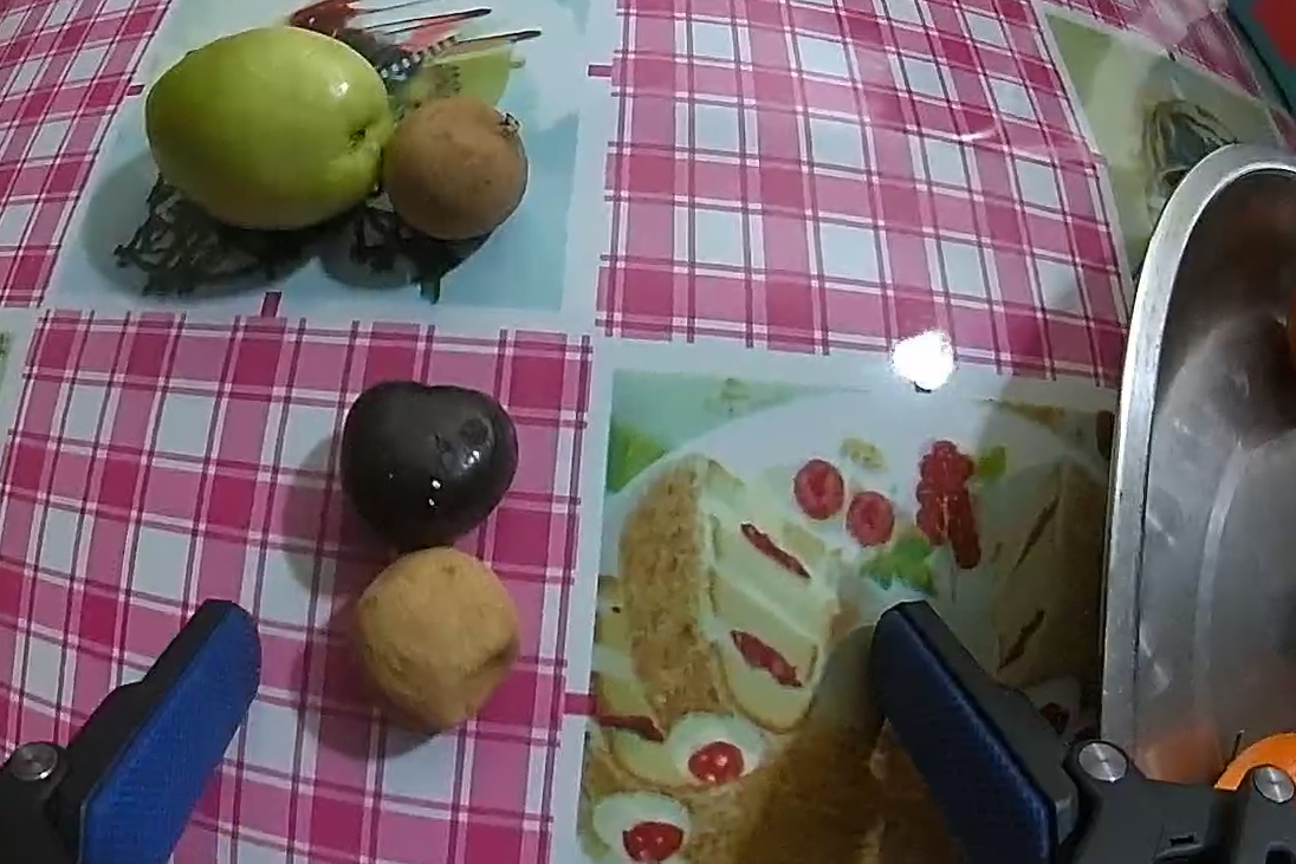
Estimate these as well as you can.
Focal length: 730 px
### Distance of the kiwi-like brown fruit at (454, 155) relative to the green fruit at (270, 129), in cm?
3.2 centimeters

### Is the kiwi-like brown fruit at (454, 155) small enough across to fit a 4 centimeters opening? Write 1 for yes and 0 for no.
1

